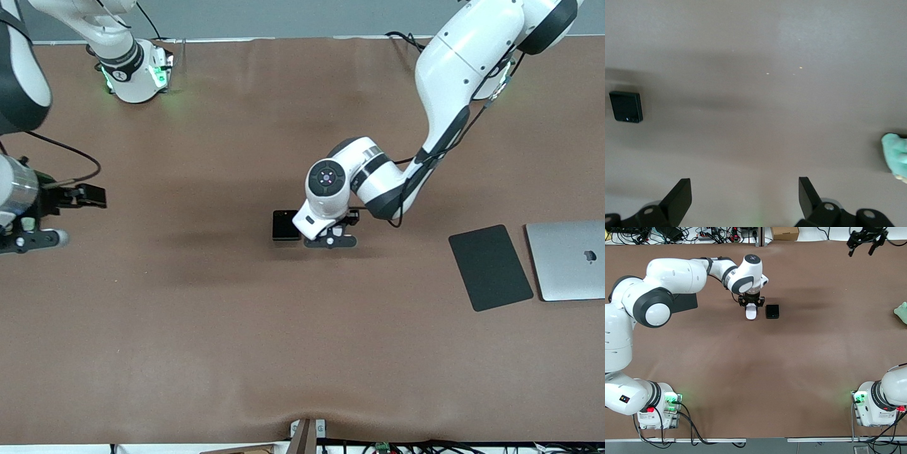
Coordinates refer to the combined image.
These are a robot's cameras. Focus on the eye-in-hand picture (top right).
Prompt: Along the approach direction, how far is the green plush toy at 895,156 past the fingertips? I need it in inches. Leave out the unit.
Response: 10.3

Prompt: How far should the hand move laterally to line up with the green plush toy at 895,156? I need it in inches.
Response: right: 13.6

